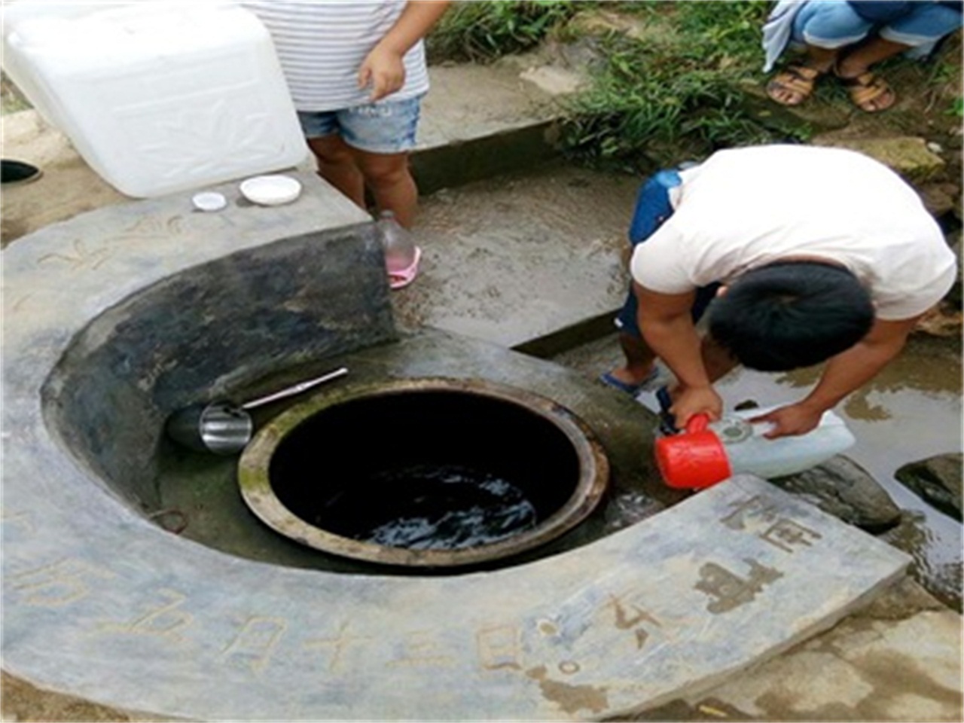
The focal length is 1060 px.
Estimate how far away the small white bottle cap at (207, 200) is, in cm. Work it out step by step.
Endpoints: (191, 201), (227, 201)
True size ≈ 11.6 cm
Size in pixels = 227 - 191 = 36 px
Distance = focal length * true size / size in pixels = 1060 * 11.6 / 36 = 341.6 cm
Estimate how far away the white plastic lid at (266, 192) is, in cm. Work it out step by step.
Endpoints: (240, 192), (302, 186)
True size ≈ 20.3 cm
Size in pixels = sqrt((302 - 240)^2 + (192 - 186)^2) = 62 px
Distance = focal length * true size / size in pixels = 1060 * 20.3 / 62 = 347.1 cm
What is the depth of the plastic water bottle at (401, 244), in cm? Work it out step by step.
Endpoints: (389, 211), (403, 286)
True size ≈ 30.3 cm
Size in pixels = sqrt((403 - 389)^2 + (286 - 211)^2) = 76 px
Distance = focal length * true size / size in pixels = 1060 * 30.3 / 76 = 422.6 cm
